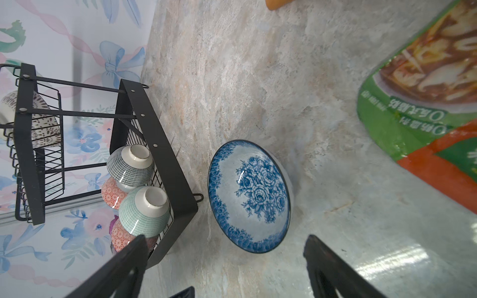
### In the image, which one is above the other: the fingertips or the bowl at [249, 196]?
the bowl at [249, 196]

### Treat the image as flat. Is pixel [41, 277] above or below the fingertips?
below

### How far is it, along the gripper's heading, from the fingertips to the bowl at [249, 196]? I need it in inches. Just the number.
4.9

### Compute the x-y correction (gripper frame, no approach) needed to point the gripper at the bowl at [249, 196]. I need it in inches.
1.1 to the right; 3.0 down

